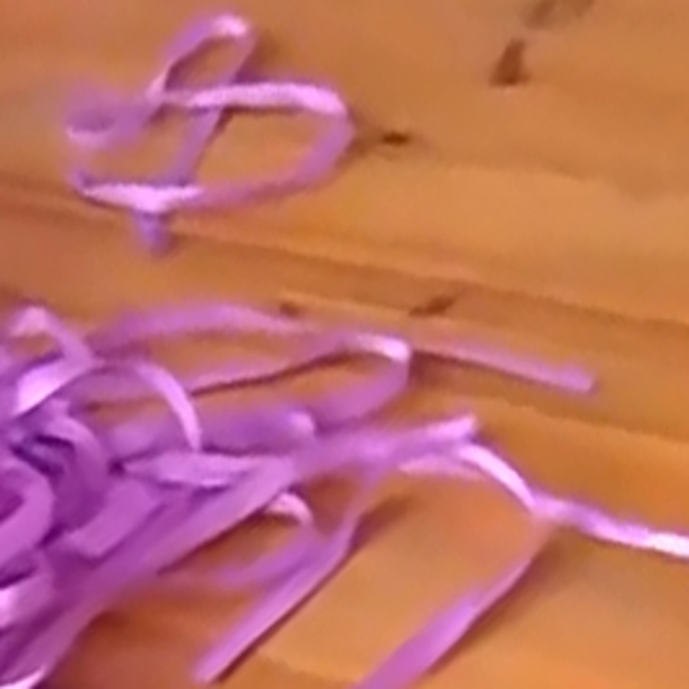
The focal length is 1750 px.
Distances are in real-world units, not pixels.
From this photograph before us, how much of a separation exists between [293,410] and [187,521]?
0.194ft

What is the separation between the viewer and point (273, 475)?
52.0cm

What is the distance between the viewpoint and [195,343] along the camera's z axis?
598 millimetres

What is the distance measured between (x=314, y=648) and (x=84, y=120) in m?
0.31

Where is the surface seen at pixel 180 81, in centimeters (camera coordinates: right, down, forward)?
(-7.0, -11.1, 75.3)

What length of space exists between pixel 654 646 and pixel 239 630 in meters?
0.11

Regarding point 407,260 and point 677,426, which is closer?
point 677,426

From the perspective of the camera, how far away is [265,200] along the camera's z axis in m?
0.67

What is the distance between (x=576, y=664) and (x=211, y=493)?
0.393 feet

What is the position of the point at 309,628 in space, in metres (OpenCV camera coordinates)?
(-0.009, 0.078, 0.481)

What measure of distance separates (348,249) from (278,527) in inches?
6.37

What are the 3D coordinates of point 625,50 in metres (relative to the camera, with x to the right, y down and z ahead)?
(0.113, -0.119, 0.745)

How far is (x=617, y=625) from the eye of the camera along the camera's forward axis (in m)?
0.47

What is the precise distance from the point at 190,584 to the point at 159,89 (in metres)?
0.31

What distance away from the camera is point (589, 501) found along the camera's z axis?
0.51 m

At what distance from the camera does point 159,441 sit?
1.763 feet

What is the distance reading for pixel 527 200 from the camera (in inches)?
26.08

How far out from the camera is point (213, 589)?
49.0 centimetres

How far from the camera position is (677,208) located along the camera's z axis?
2.147ft
